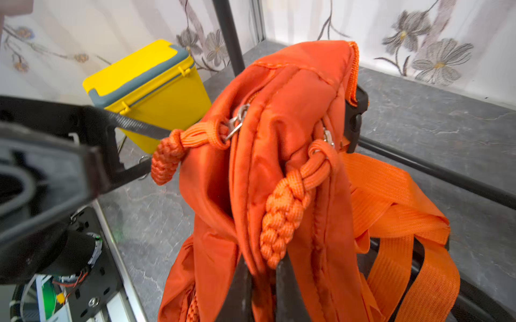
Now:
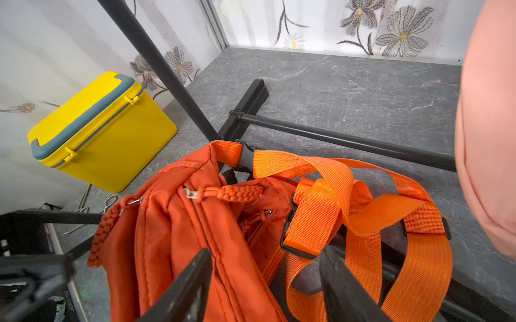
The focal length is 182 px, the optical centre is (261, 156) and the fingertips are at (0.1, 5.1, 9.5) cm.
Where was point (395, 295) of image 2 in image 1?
[416, 290]
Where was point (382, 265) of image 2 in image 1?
[412, 260]
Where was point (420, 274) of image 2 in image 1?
[435, 276]
